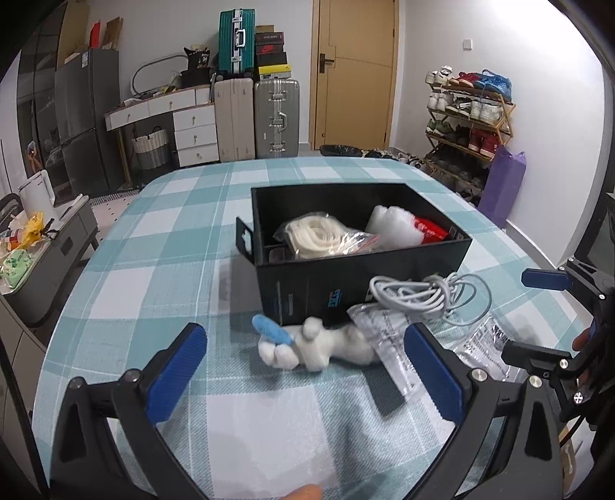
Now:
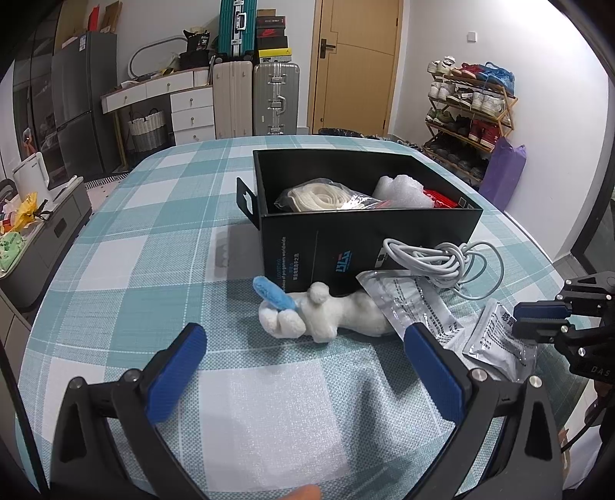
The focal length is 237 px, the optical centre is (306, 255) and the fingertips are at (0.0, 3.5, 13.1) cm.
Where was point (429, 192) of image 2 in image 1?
[421, 221]
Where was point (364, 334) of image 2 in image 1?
[354, 363]
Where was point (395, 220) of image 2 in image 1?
[381, 260]
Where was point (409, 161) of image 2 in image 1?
[402, 189]
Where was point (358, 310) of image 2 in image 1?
[348, 342]
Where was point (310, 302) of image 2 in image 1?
[303, 338]
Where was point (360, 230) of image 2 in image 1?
[349, 270]
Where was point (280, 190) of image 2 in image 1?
[278, 223]
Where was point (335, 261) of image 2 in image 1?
[327, 298]
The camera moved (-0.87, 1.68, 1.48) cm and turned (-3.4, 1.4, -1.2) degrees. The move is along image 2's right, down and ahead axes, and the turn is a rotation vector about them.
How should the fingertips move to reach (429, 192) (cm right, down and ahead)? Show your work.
Match in image 1: (421, 221)
Lens distortion: too large to triangulate
Depth: about 19.9 cm
Right of the camera: about 11.8 cm
Down from the camera: about -6.1 cm
Offset = (right, down, depth) - fingertips = (11.8, -6.1, 19.9) - (0.0, 3.5, 13.1) = (11.8, -9.6, 6.8) cm
Would closing now pinch that exact spot? no
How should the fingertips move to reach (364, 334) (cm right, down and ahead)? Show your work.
Match in image 1: (354, 363)
Lens distortion: small
Without the rotation = (354, 363) rotated by (3.4, -1.4, 1.2) degrees = (345, 347)
Shift in x = 345 - 364 = -19 px
Pixels from centre = 345 - 306 = 39 px
Depth = (focal length * move right - pixels from centre * move ahead) / shift = (237 * (-0.87) - 39 * 1.48) / (-19) = (-206.19 - 57.72) / (-19) = -263.91 / (-19) = 13.9 cm
Right of the camera: about 3.6 cm
Down from the camera: about 4.9 cm
Offset = (right, down, depth) - fingertips = (3.6, 4.9, 13.9) - (0.0, 3.5, 13.1) = (3.6, 1.4, 0.8) cm
Would closing now pinch that exact spot? maybe
